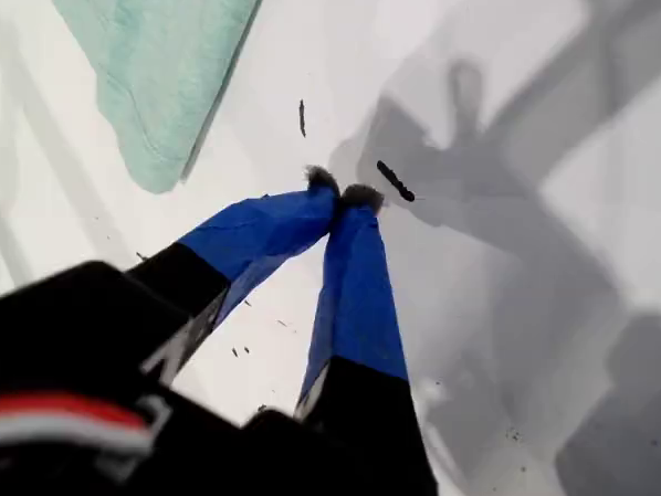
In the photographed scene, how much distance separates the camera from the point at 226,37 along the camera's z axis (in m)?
0.168

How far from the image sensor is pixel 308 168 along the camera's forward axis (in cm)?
16.7

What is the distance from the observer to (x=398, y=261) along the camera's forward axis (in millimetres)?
160

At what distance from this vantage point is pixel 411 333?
167 mm

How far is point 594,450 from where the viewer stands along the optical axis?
0.141 m

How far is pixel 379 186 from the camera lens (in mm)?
154

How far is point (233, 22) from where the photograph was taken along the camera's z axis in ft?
0.539
